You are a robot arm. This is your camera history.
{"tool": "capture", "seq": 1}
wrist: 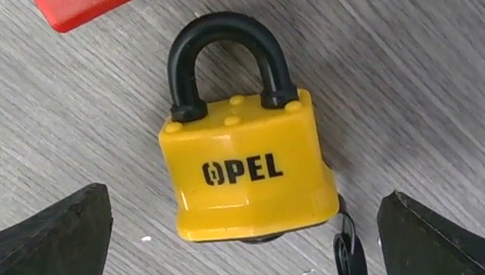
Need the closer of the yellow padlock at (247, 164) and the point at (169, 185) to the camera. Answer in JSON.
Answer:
{"estimate": "yellow padlock at (247, 164)"}
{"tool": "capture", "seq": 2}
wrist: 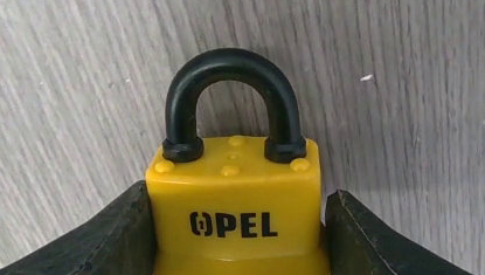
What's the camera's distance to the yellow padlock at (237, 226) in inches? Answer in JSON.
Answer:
{"estimate_in": 5.1}
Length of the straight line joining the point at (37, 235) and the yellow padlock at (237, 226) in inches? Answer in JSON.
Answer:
{"estimate_in": 3.6}
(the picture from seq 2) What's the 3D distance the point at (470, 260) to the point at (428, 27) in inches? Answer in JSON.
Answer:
{"estimate_in": 3.3}
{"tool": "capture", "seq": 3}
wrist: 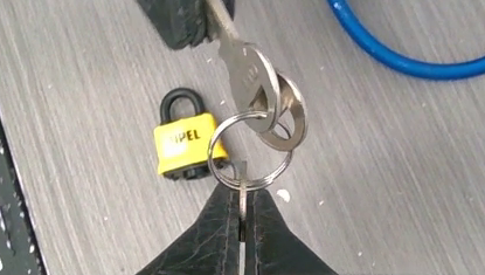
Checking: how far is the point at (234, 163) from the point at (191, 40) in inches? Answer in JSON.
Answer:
{"estimate_in": 10.2}
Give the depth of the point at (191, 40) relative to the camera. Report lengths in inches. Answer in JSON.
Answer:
{"estimate_in": 4.9}
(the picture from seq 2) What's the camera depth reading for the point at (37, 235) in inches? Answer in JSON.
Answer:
{"estimate_in": 7.2}
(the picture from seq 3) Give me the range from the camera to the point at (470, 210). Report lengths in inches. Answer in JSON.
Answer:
{"estimate_in": 13.8}
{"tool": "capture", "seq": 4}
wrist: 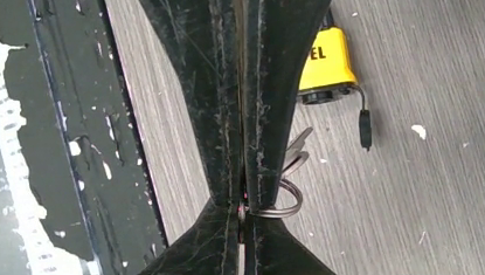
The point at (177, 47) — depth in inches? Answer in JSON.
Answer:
{"estimate_in": 3.1}
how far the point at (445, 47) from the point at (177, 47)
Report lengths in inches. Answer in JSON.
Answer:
{"estimate_in": 10.2}
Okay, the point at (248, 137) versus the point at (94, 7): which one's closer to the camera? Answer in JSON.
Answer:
{"estimate": "point at (248, 137)"}
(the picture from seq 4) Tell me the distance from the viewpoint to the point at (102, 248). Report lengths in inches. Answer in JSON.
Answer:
{"estimate_in": 15.5}
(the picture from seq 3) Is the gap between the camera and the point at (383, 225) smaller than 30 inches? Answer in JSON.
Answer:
{"estimate": true}
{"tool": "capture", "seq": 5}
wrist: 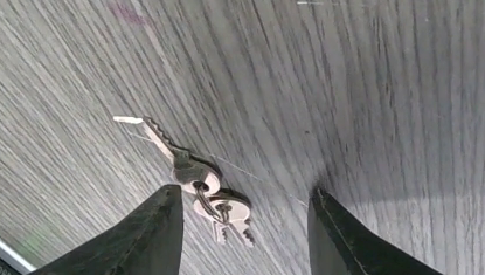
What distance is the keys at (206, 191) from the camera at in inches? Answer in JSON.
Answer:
{"estimate_in": 6.1}
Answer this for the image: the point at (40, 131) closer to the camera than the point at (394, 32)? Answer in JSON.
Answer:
{"estimate": false}
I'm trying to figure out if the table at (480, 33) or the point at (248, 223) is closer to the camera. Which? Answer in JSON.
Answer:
{"estimate": "table at (480, 33)"}
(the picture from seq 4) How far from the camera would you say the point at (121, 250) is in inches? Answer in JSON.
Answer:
{"estimate_in": 15.3}
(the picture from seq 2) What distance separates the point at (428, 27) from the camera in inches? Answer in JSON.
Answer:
{"estimate_in": 5.1}
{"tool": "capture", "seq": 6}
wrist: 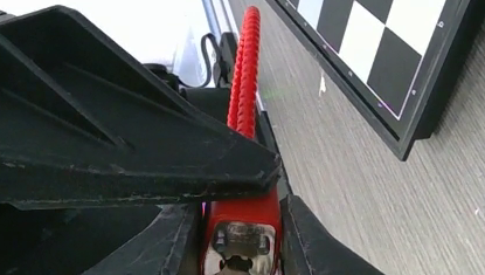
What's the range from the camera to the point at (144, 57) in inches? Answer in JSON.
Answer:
{"estimate_in": 33.7}
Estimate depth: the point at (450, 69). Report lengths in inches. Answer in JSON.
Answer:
{"estimate_in": 9.2}
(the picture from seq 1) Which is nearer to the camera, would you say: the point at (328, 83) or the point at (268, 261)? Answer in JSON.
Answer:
{"estimate": "point at (328, 83)"}
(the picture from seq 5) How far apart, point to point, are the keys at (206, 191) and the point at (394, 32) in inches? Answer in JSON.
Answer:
{"estimate_in": 3.1}
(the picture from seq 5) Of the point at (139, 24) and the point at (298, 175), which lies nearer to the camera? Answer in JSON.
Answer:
{"estimate": "point at (139, 24)"}
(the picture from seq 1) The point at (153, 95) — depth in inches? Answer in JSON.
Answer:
{"estimate_in": 6.4}
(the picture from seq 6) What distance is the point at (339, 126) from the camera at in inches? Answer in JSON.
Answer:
{"estimate_in": 13.9}
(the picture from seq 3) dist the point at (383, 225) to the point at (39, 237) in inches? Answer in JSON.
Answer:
{"estimate_in": 10.3}
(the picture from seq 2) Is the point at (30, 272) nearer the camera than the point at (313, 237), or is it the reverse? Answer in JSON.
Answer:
{"estimate": "point at (30, 272)"}
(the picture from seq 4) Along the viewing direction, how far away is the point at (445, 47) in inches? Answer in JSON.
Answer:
{"estimate_in": 11.8}
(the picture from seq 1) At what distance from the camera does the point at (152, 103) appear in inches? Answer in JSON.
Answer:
{"estimate_in": 6.5}
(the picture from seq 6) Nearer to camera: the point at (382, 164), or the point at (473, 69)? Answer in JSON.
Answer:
{"estimate": "point at (473, 69)"}
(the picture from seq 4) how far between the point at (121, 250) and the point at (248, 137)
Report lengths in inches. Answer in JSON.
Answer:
{"estimate_in": 12.5}
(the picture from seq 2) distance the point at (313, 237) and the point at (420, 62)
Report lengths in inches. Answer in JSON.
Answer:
{"estimate_in": 2.1}
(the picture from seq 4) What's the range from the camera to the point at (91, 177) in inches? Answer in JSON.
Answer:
{"estimate_in": 15.5}
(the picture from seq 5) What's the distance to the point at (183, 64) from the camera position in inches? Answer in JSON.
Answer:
{"estimate_in": 4.7}
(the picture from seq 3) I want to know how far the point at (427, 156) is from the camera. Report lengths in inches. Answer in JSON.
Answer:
{"estimate_in": 14.1}
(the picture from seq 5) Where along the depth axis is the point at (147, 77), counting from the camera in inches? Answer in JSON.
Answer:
{"estimate_in": 4.9}
